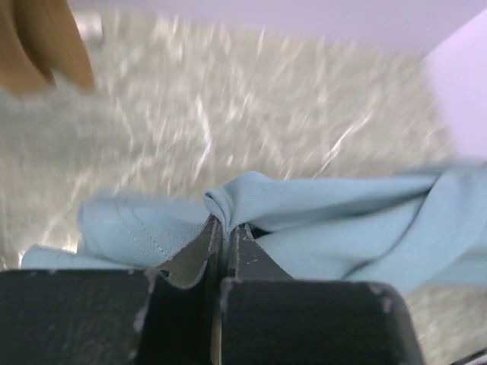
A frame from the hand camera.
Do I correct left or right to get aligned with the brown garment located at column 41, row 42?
Left.
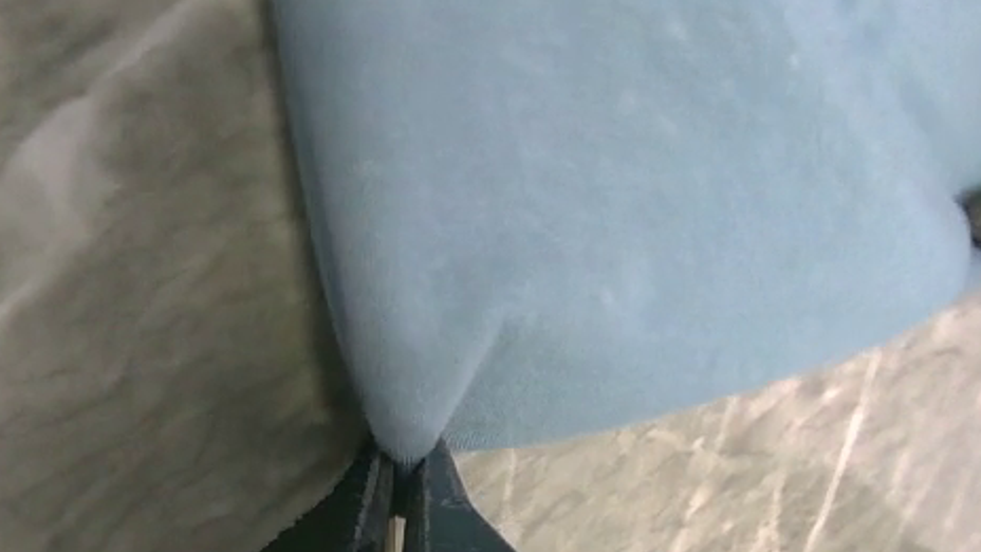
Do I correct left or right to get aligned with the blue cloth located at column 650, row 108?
Right.
